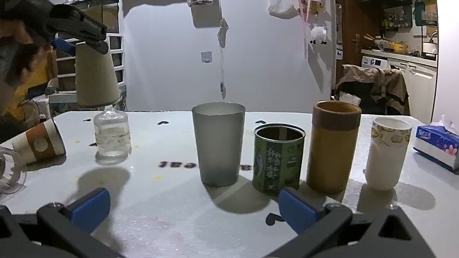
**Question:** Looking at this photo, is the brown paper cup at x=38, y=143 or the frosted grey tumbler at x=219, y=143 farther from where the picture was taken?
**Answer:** The brown paper cup is the farther one.

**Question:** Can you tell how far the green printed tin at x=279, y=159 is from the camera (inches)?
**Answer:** Close to 12.7 inches.

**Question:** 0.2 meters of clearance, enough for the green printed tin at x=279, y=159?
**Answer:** yes

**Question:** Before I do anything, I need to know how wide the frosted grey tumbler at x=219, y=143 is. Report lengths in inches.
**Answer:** Just about 2.5 inches.

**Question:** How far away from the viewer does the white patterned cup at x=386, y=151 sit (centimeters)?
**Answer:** Estimated at 28.5 centimeters.

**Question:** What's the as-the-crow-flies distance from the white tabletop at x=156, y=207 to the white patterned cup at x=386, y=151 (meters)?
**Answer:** approx 0.321 meters

